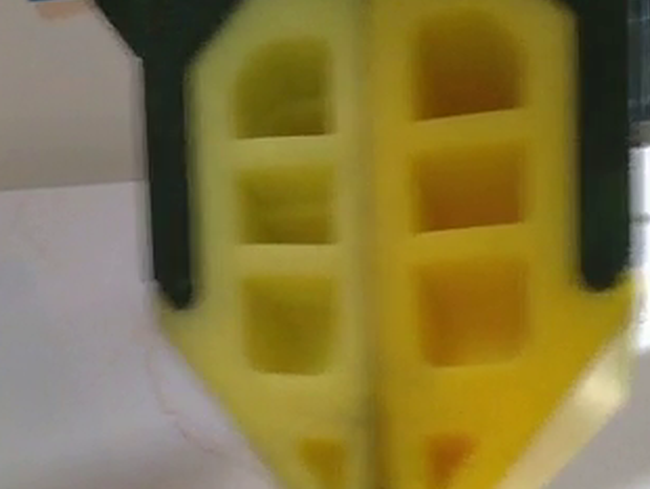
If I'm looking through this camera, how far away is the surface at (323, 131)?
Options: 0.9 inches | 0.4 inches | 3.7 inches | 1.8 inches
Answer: 3.7 inches
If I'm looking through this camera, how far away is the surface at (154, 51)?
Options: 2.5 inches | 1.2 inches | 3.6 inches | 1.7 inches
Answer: 3.6 inches
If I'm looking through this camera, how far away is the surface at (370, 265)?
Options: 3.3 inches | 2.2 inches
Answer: 3.3 inches
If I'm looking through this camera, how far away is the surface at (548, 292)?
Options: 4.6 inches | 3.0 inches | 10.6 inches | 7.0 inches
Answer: 3.0 inches
